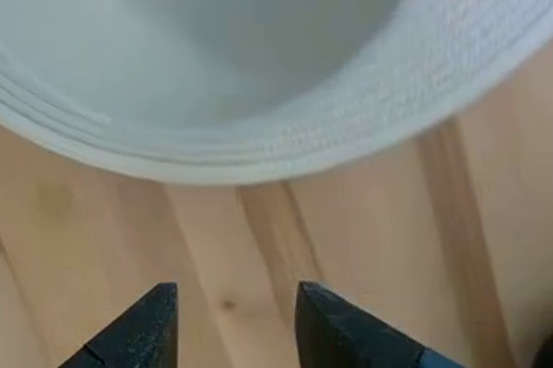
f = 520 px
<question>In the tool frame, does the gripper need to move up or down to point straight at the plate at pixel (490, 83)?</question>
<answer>Up.</answer>
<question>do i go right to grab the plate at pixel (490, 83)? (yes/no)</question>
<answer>Yes.</answer>
